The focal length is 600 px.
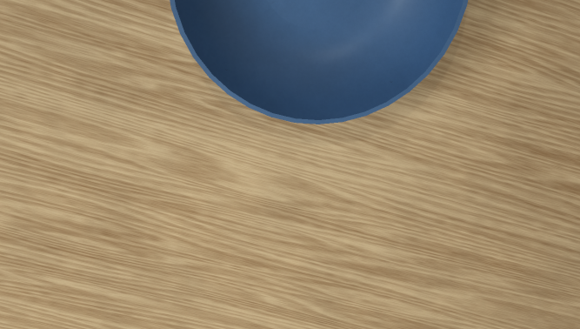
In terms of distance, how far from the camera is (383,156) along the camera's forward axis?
0.466 meters

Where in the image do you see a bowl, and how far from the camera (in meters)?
[317,35], 0.423 meters

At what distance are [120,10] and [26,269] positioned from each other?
9.14 inches

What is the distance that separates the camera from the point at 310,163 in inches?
18.39

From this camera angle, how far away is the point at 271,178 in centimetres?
47.2

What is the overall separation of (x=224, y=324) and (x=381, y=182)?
0.188m

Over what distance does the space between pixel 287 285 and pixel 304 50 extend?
0.667ft

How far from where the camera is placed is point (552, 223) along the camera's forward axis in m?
0.493

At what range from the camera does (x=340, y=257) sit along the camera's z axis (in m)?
0.502

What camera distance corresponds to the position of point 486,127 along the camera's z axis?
45.8 centimetres

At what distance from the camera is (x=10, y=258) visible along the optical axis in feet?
1.628

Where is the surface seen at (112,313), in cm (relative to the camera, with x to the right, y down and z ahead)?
(-15.3, 12.9, 52.0)

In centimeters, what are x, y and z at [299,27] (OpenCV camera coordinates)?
(0.7, -9.5, 42.1)

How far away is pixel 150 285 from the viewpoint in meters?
0.509

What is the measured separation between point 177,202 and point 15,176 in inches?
4.91
